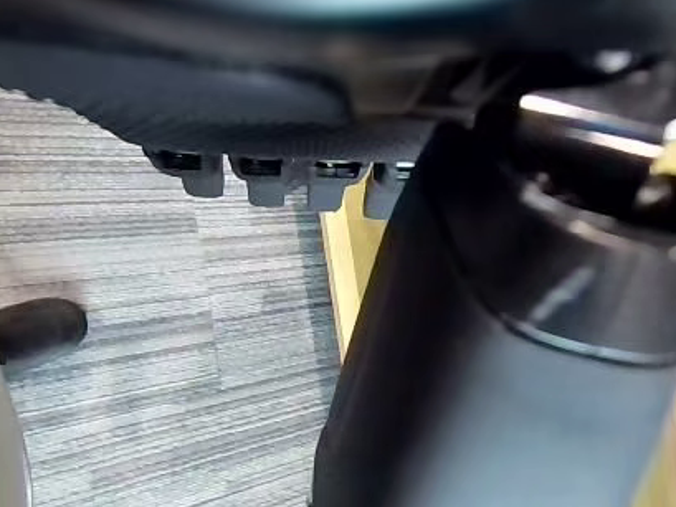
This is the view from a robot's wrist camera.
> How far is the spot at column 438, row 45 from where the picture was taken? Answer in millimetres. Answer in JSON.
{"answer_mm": 45}
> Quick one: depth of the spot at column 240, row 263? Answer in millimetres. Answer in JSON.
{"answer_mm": 625}
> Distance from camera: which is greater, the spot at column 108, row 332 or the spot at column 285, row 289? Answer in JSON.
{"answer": "spot at column 285, row 289"}
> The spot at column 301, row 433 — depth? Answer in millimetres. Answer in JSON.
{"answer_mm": 644}
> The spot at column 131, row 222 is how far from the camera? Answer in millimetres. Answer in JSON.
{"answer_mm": 562}
